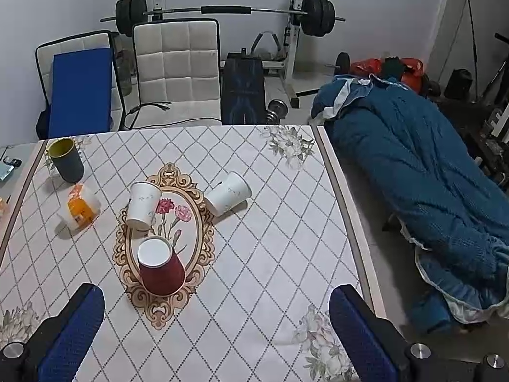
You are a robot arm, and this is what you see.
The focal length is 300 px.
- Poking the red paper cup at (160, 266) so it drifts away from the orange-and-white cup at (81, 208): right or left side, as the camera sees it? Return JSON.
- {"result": "left"}
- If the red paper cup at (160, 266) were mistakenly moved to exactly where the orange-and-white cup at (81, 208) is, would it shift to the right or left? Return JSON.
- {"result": "left"}
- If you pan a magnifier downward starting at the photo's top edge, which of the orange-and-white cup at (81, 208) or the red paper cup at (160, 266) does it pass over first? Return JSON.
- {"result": "the orange-and-white cup"}
